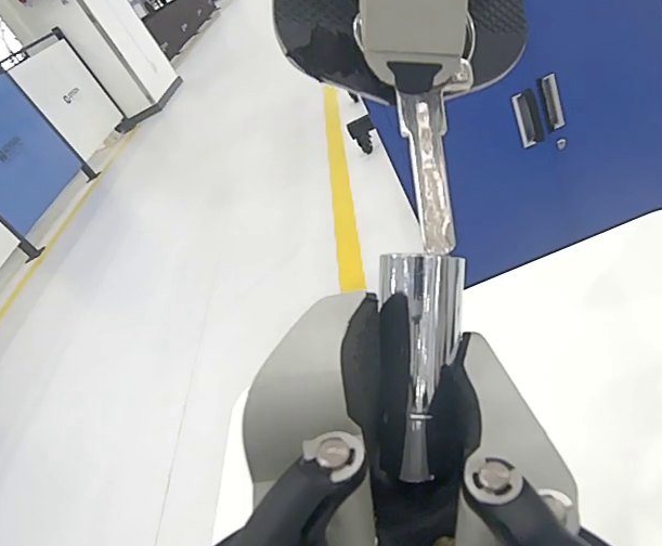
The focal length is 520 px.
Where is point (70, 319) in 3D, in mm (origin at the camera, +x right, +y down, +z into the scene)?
(-1368, 252, 2947)

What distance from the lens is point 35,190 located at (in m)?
4.628

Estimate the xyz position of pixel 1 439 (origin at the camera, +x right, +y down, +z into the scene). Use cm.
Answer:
(-139.2, 70.3, 229.7)

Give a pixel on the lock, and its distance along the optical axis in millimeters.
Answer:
[420,294], 113 millimeters

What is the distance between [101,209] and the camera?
4.361 metres

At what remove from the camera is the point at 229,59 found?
630.4 centimetres

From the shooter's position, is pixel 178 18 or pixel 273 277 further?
pixel 178 18

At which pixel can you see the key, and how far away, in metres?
(429,185), 0.125 metres

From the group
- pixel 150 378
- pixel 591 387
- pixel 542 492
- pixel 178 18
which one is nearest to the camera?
pixel 542 492

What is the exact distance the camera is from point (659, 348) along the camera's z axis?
16.45 inches

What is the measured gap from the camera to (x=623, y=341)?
17.42 inches

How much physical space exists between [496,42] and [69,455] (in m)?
2.178

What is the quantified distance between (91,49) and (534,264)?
6.371 m

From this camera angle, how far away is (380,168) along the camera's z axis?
8.204 feet

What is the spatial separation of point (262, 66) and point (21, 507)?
4.664 metres

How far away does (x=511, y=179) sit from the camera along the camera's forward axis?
3.646ft

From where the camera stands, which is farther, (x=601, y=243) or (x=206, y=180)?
(x=206, y=180)

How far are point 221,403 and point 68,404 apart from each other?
34.84 inches

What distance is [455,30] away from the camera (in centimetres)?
11.3
